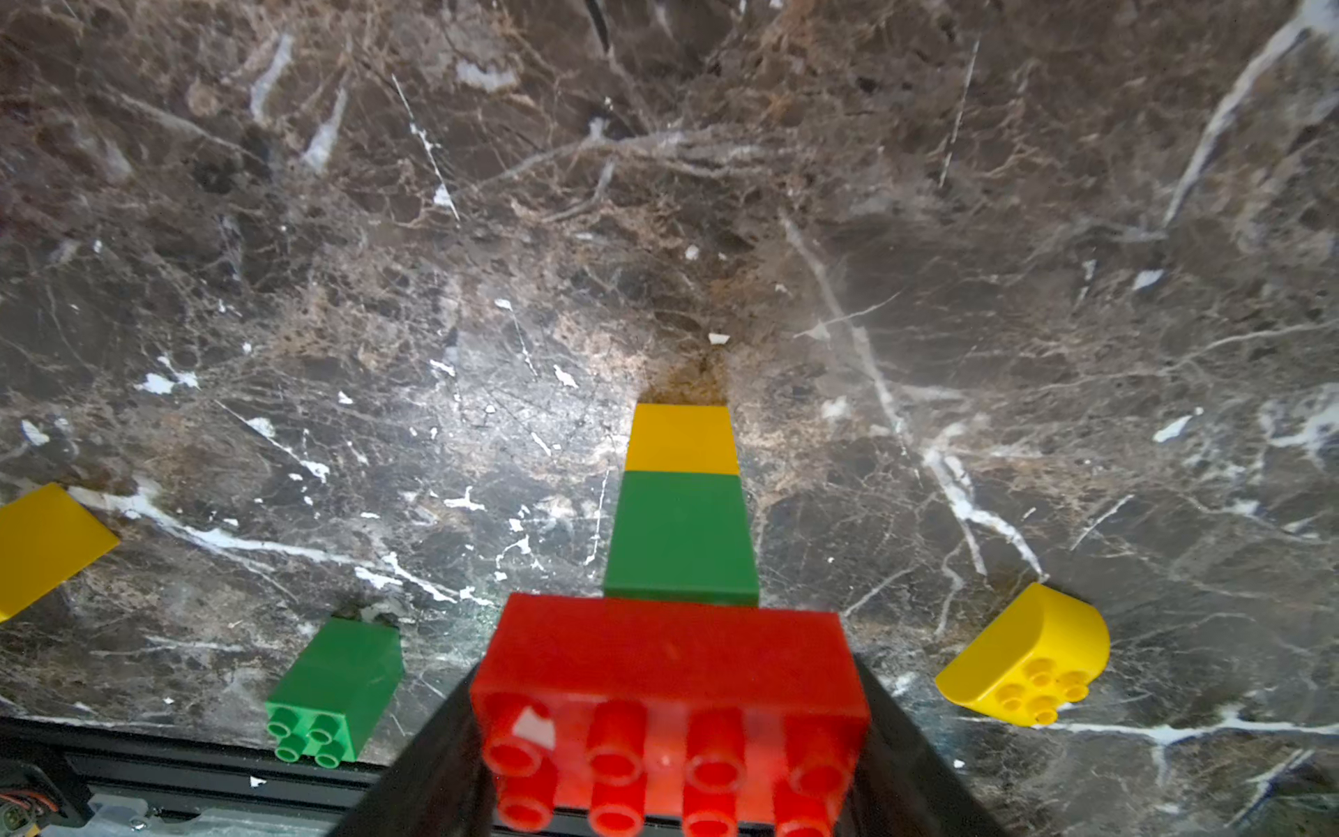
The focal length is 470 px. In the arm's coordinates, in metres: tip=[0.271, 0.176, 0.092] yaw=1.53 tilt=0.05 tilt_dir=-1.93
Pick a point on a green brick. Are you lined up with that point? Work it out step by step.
Green brick: pixel (681, 545)
Going straight down, the gripper lands at: (670, 683)
Gap right in the picture ~ 0.001 m
Gap up in the picture ~ 0.018 m
Picture right, in the arm's axes = (cos(yaw), sin(yaw)) = (cos(1.53), sin(1.53)) = (0.041, 0.999)
Picture up, in the arm's axes = (-sin(yaw), cos(yaw)) = (-0.999, 0.041)
Move = gap right * picture right + gap up * picture up = 0.001 * (0.041, 0.999) + 0.018 * (-0.999, 0.041) = (-0.018, 0.002) m
Goal = tip + move = (0.271, 0.176) + (-0.018, 0.002) = (0.253, 0.178) m
Length of the move = sqrt((-0.018)**2 + 0.002**2) = 0.018 m
Lined up (within 0.02 m)? 0.018 < 0.02, so yes
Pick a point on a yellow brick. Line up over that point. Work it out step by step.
Yellow brick: pixel (681, 440)
Going straight down, the gripper lands at: (670, 683)
Gap right in the picture ~ 0.000 m
Gap up in the picture ~ 0.020 m
Picture right, in the arm's axes = (cos(yaw), sin(yaw)) = (cos(1.53), sin(1.53)) = (0.041, 0.999)
Picture up, in the arm's axes = (-sin(yaw), cos(yaw)) = (-0.999, 0.041)
Move = gap right * picture right + gap up * picture up = 0.000 * (0.041, 0.999) + 0.020 * (-0.999, 0.041) = (-0.020, 0.001) m
Goal = tip + move = (0.271, 0.176) + (-0.020, 0.001) = (0.251, 0.177) m
Length of the move = sqrt((-0.020)**2 + 0.001**2) = 0.02002 m
Lined up to begin with (within 0.02 m)? 0.02002 >= 0.02, so no
